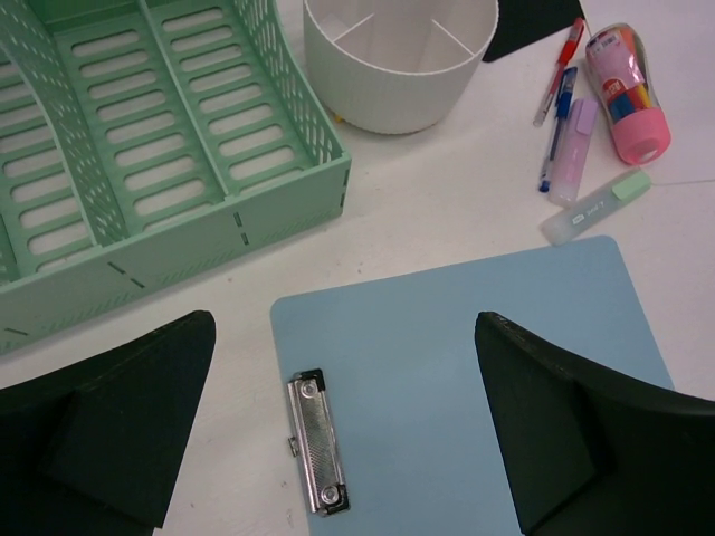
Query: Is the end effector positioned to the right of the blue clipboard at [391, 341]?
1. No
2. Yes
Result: 1. No
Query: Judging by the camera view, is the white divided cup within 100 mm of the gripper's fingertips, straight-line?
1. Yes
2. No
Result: 2. No
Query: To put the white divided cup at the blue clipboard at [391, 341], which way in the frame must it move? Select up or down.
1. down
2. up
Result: 1. down
